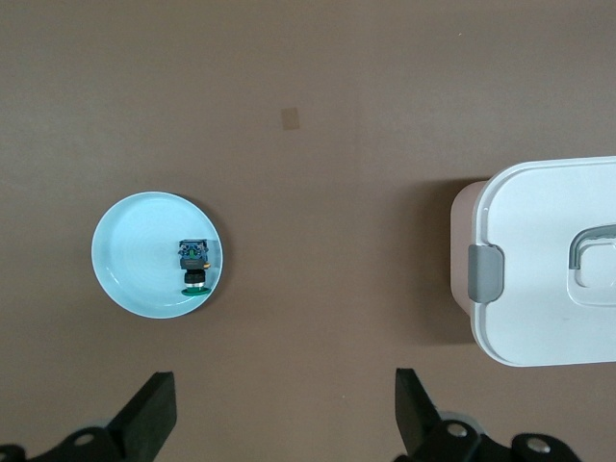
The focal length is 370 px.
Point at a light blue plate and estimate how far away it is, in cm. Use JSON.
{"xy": [120, 261], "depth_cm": 54.1}
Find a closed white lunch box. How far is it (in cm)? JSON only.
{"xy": [549, 261], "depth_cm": 40.7}
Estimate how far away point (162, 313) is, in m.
0.542
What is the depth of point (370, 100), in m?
0.525
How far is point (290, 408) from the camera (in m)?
0.589
